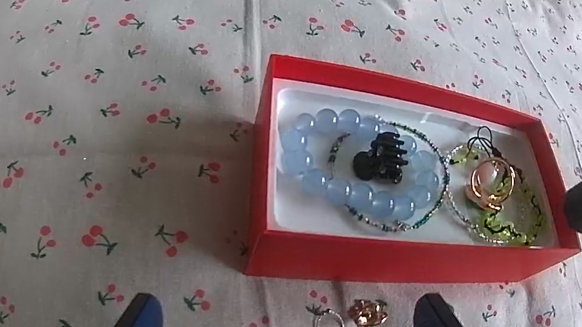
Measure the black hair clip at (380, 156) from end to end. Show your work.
Physical span ≈ 2.3 cm
Edge pixels: (380, 131), (380, 182)
Span in the image = 182 - 131 = 51 px
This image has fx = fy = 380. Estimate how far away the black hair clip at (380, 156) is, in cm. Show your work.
Depth = focal length × physical span / span in the image = 380 × 2.3 / 51 = 17.1 cm
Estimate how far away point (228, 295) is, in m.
0.170
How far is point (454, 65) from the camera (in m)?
0.263
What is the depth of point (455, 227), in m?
0.175
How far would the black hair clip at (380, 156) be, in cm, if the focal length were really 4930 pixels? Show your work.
Depth = focal length × physical span / span in the image = 4930 × 2.3 / 51 = 222.3 cm
